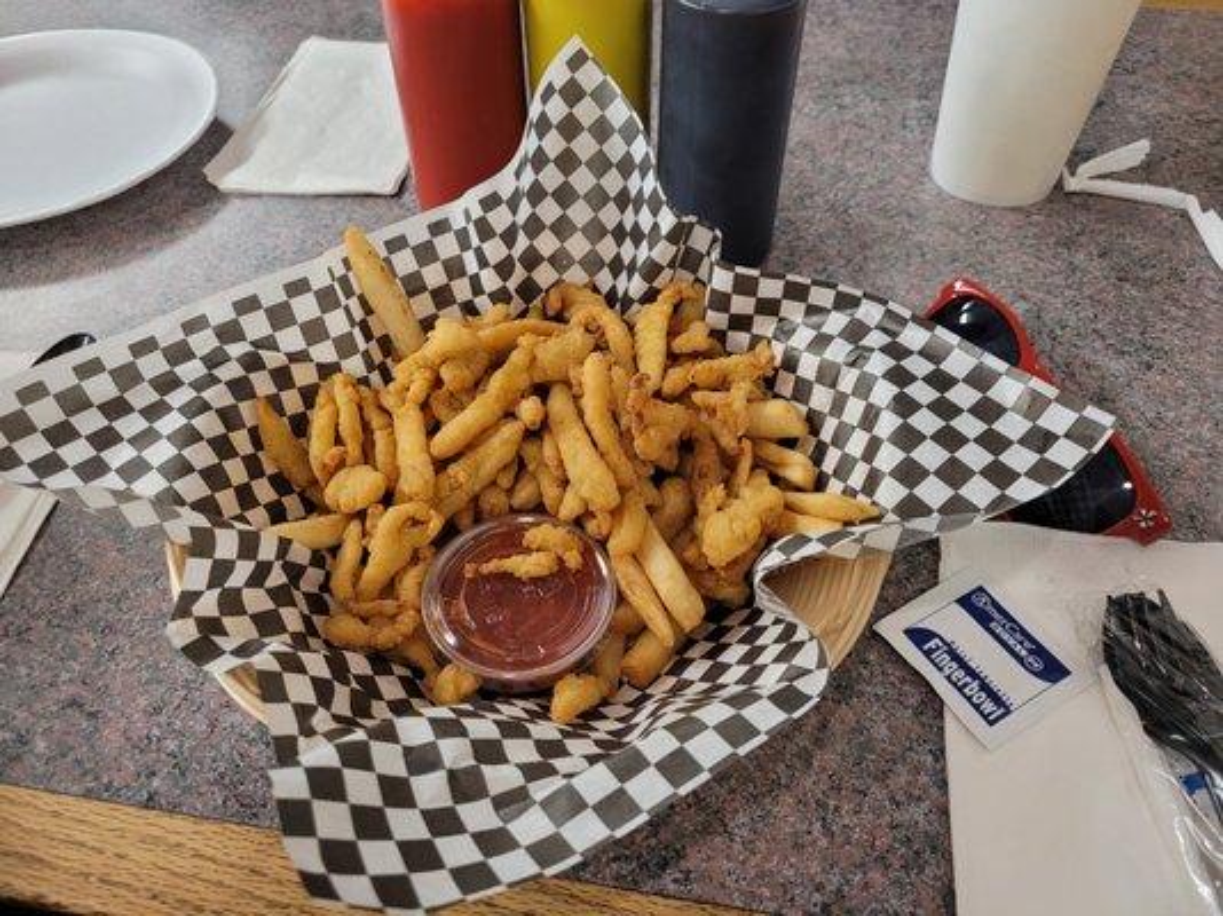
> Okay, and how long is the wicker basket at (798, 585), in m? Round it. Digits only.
0.25
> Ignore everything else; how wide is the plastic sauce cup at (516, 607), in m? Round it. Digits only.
0.06
